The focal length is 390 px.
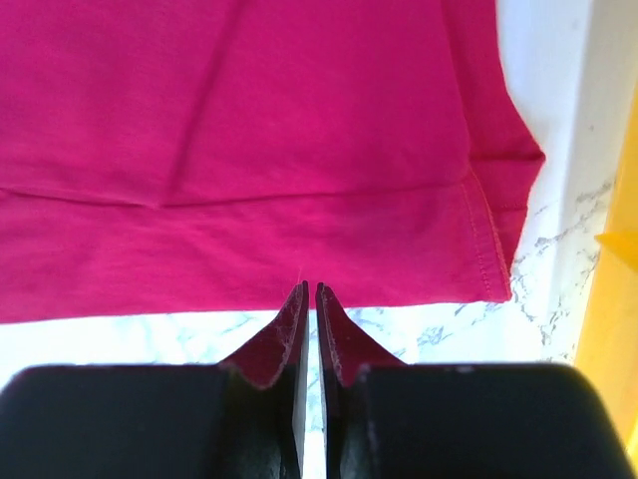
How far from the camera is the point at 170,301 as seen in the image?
0.20m

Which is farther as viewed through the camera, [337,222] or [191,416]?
[337,222]

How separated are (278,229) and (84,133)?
89 mm

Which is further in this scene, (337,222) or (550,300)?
(550,300)

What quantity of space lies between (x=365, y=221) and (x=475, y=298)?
69 mm

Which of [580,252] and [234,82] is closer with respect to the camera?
[234,82]

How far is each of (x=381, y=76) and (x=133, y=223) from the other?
4.89 inches

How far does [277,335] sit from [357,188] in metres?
0.09

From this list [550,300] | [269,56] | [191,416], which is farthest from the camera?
[550,300]

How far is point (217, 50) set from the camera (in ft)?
0.46

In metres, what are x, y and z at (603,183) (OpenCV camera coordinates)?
(0.119, -0.024, 0.160)

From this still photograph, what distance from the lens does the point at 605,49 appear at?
136mm

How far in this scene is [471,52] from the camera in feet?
0.45

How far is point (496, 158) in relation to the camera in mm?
156

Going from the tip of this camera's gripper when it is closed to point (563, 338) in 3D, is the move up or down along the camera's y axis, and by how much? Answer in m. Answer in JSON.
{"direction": "down", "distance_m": 0.031}

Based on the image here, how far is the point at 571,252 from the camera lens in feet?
0.58

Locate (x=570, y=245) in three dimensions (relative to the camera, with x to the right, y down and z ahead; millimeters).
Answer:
(115, 2, 176)

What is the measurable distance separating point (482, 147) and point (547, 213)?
45 mm

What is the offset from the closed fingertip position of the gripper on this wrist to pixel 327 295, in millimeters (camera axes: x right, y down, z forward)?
(5, -2, -16)

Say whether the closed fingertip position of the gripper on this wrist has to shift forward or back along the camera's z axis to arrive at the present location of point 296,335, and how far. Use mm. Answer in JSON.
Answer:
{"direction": "back", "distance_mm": 52}

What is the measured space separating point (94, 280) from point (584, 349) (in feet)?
0.83

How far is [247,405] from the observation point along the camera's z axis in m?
0.04

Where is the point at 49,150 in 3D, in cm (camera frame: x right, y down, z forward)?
(-11.2, -3.8, 16.1)

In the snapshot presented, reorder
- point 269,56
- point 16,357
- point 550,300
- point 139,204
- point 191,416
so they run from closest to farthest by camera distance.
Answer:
point 191,416, point 269,56, point 139,204, point 550,300, point 16,357

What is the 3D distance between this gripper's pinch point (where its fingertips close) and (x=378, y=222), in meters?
0.05

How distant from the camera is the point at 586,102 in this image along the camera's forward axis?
145 millimetres

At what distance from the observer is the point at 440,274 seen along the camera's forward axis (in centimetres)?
18.2
